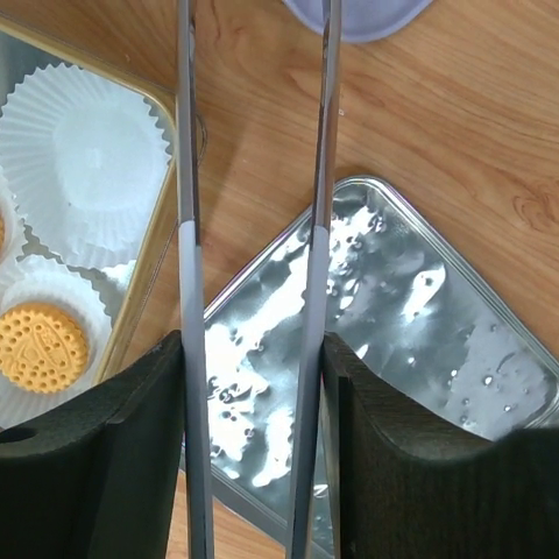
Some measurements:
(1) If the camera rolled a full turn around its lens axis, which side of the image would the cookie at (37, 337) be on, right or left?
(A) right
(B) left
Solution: B
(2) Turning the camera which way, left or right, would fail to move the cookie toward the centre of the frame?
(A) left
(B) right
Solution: B
